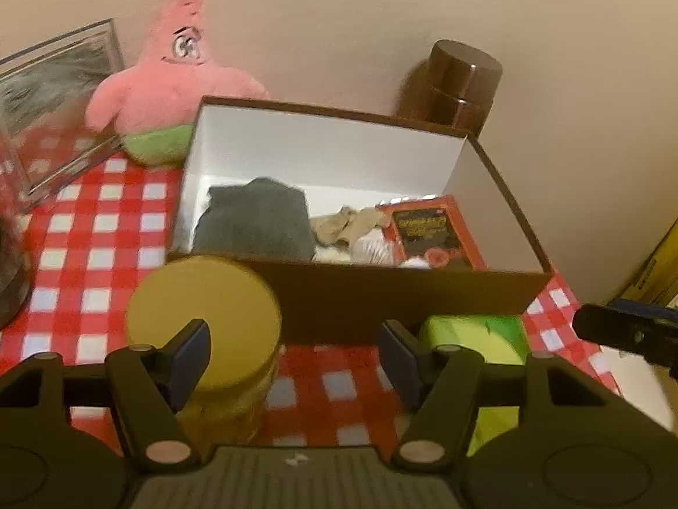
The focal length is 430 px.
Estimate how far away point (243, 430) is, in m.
0.28
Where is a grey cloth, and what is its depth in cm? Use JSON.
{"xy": [260, 218], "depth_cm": 43.7}
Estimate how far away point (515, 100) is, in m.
0.71
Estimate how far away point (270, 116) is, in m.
0.50
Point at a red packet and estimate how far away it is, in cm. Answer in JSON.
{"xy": [424, 228], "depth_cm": 52.4}
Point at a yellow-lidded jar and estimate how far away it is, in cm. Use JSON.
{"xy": [218, 291], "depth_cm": 26.0}
